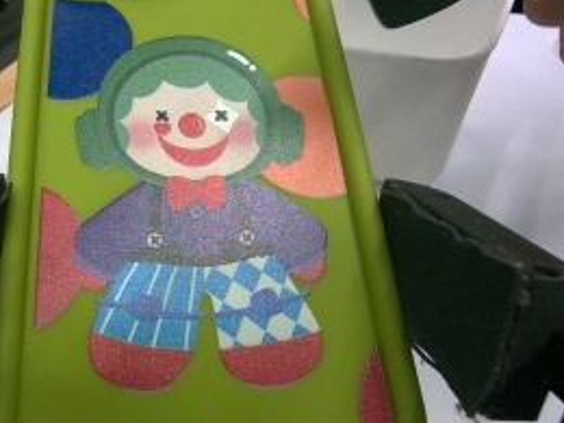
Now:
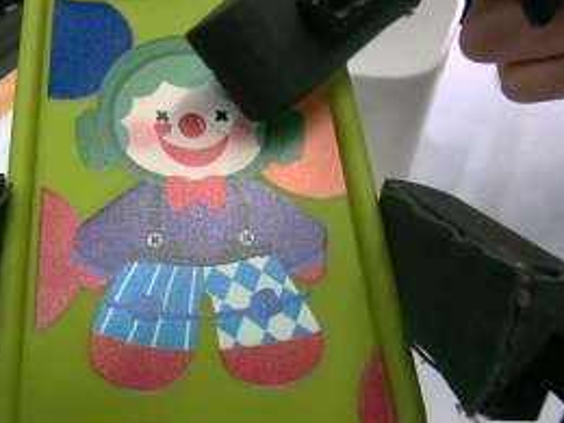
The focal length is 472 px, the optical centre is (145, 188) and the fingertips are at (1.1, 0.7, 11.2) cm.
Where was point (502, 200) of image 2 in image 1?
[540, 189]
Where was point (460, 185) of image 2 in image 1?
[498, 173]
